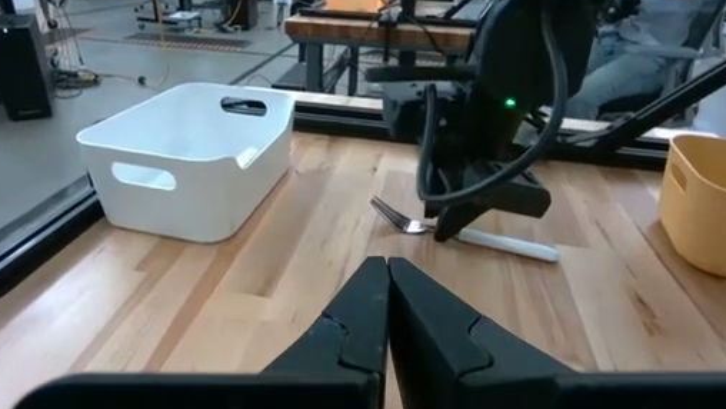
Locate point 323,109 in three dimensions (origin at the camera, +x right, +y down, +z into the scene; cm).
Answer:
(-5.8, -13.9, 67.3)

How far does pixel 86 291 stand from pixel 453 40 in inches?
54.63

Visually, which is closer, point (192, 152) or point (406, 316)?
point (406, 316)

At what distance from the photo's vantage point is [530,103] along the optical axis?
0.276 meters

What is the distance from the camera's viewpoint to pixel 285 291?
34.7cm

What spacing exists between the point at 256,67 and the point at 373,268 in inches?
167.01

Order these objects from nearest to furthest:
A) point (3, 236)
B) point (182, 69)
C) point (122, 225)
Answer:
point (122, 225)
point (3, 236)
point (182, 69)

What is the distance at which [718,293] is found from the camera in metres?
0.375

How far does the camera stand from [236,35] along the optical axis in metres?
5.193

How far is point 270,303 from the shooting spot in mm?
333

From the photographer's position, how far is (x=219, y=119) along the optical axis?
531 mm

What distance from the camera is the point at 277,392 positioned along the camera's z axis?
0.034 meters

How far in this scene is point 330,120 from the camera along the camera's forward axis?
0.630m

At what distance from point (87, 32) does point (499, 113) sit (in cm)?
566.9

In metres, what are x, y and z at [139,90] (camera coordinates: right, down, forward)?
(-1.737, -0.882, 3.510)

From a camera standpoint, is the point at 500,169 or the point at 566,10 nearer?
the point at 566,10

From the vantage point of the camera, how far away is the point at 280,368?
0.058m

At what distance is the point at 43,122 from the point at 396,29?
255.6 centimetres

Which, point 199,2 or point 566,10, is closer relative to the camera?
point 566,10

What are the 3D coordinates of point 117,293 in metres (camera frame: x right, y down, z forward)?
(-0.179, 0.065, 0.331)

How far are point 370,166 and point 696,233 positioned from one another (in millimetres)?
319

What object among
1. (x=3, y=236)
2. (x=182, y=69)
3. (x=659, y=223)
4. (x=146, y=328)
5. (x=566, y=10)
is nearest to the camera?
(x=566, y=10)

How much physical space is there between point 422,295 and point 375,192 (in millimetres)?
410
